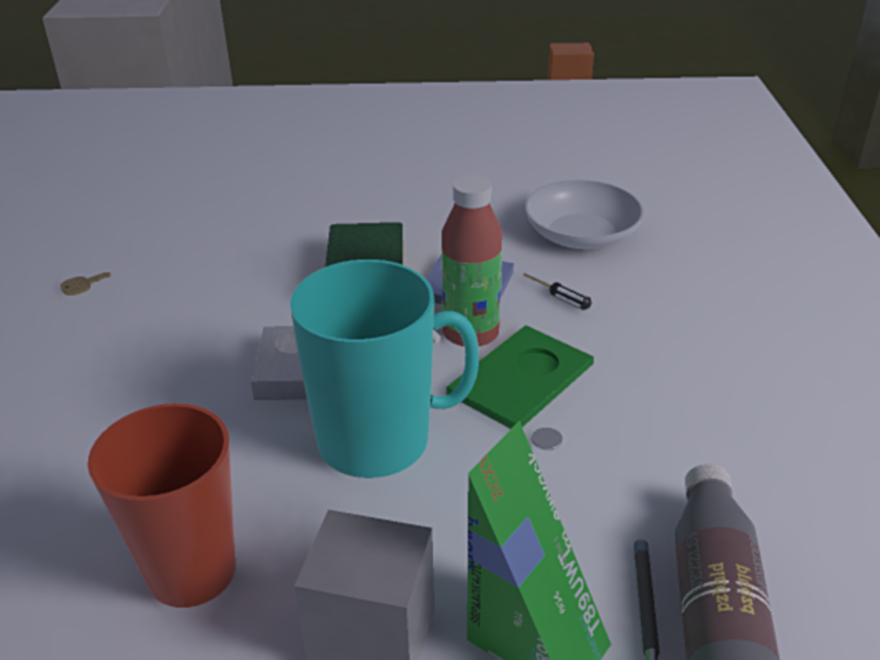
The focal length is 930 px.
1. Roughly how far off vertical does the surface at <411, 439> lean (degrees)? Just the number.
4
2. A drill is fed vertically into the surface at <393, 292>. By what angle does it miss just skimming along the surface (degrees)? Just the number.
2
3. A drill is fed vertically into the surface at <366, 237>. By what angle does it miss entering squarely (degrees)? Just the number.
0
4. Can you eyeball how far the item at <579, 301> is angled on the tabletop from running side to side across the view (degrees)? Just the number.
43
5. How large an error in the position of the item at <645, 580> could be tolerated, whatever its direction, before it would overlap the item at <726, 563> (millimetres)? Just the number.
16
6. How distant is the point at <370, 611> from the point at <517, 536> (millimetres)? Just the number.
89
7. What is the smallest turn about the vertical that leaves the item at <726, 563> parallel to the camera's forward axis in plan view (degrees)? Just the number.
8
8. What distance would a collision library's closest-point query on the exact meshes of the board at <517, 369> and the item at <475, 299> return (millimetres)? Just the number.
14
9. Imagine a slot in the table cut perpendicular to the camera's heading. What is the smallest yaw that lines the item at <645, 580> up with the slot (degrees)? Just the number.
85
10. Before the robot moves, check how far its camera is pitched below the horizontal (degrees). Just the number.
37
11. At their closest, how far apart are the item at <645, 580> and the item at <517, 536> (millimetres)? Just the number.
18
